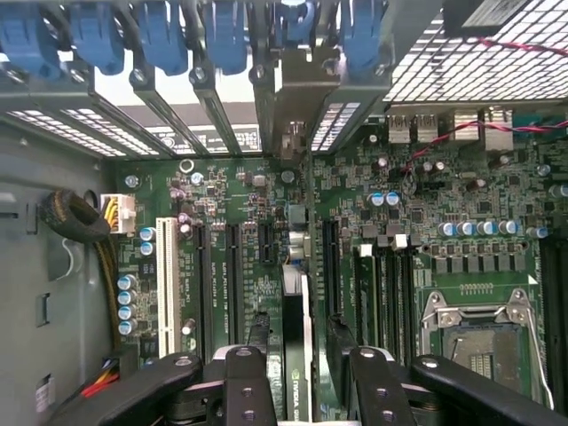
Now determine: the spot at pixel [77, 366] or the spot at pixel [398, 44], which is farther from the camera?
I think the spot at pixel [77, 366].
Now determine: the spot at pixel [236, 84] or the motherboard at [240, 222], which is farther from the camera?
I think the motherboard at [240, 222].
Now determine: the spot at pixel [413, 105] or the gpu at [298, 301], which is farther from the camera?
I think the spot at pixel [413, 105].
Now determine: the spot at pixel [280, 207] or the spot at pixel [462, 83], which is farther from the camera?
I think the spot at pixel [280, 207].
Is the spot at pixel [354, 276] less than 50 cm out from the lens?
Yes.
